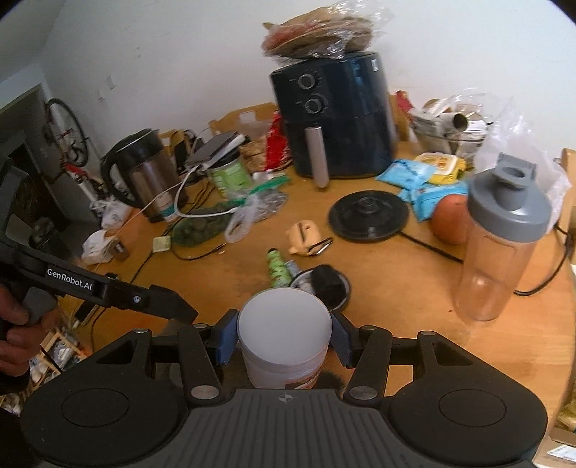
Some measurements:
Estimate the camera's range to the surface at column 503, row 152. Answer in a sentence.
The camera depth at the surface at column 503, row 152 is 12.0 in.

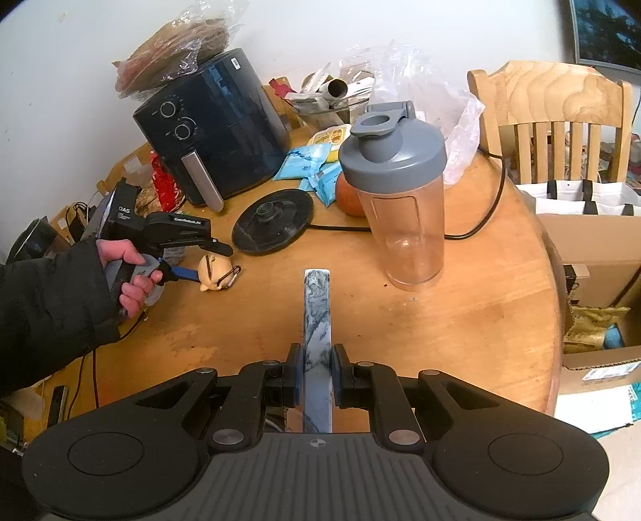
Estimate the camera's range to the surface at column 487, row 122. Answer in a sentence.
The camera depth at the surface at column 487, row 122 is 15.6 in.

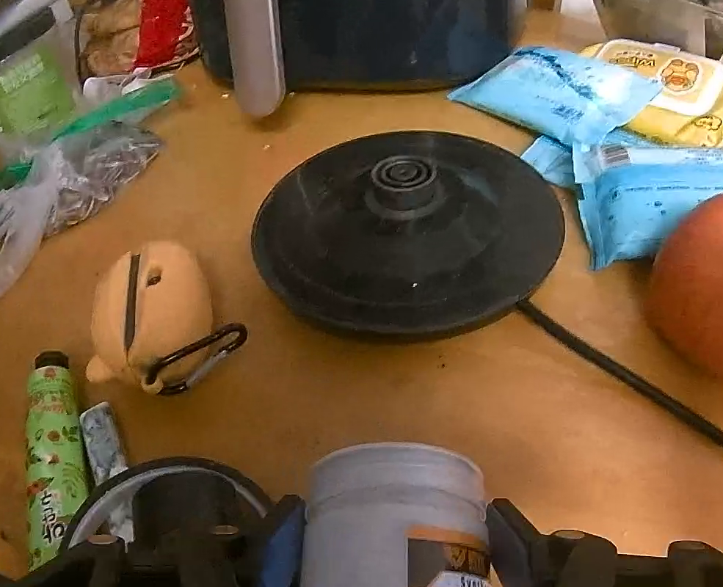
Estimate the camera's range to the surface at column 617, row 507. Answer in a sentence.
The camera depth at the surface at column 617, row 507 is 6.7 in.

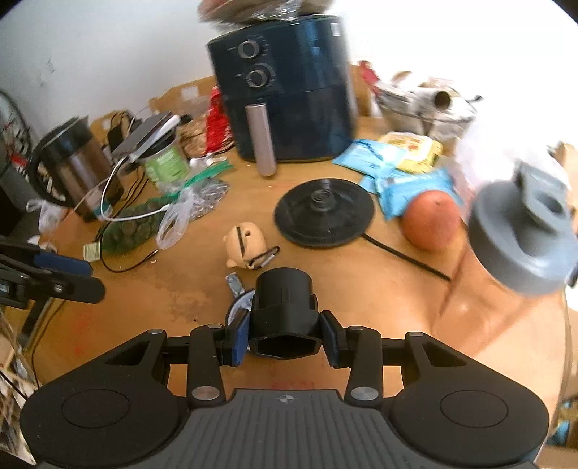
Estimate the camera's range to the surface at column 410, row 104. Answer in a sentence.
The camera depth at the surface at column 410, row 104 is 14.5 in.

